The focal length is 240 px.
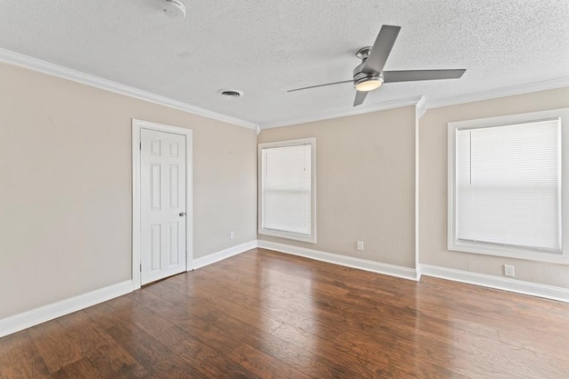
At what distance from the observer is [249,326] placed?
2302mm

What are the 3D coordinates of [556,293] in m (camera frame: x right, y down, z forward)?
(3.13, 1.19, 2.80)

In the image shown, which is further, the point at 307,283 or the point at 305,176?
the point at 305,176

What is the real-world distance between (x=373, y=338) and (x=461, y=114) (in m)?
3.08

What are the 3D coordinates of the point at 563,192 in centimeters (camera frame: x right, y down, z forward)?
(315, 3, 275)

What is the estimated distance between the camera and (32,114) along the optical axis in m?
2.29

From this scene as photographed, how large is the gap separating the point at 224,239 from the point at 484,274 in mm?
3858

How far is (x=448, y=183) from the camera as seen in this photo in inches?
133

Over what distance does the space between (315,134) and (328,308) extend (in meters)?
2.78

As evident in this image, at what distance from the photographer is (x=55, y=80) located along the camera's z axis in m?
2.43

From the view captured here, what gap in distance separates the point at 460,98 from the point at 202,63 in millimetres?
3304

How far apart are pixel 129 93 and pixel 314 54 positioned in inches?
92.0

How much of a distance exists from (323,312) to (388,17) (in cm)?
265

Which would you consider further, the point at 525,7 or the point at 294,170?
the point at 294,170

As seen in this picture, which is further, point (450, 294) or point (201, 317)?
point (450, 294)

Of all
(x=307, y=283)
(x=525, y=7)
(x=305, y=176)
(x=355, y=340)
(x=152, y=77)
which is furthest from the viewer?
(x=305, y=176)

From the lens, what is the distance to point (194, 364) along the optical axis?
1834 mm

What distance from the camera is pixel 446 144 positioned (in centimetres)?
339

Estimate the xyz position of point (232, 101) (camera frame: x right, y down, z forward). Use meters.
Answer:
(-0.75, -1.26, 3.46)

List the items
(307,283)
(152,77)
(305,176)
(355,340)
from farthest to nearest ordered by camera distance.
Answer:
(305,176) → (307,283) → (152,77) → (355,340)

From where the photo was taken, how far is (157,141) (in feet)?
10.9

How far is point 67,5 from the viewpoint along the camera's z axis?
5.12 feet

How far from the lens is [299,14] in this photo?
1650 millimetres
